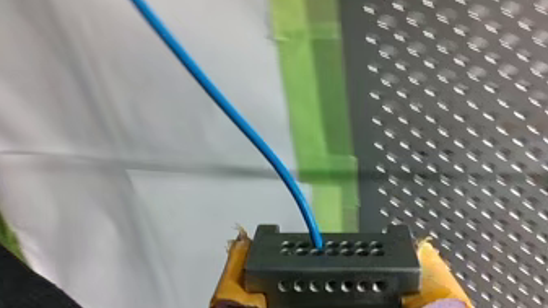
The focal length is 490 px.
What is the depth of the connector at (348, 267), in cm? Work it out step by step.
Actual size ≈ 4.0 cm
Edges: (246, 267), (418, 267)
Size in pixels = 418 - 246 = 172 px
Depth = focal length * actual size / size in pixels = 490 * 4.0 / 172 = 11.4 cm
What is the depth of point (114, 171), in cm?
48.7
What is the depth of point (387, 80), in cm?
35.6
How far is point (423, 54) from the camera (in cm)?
34.0
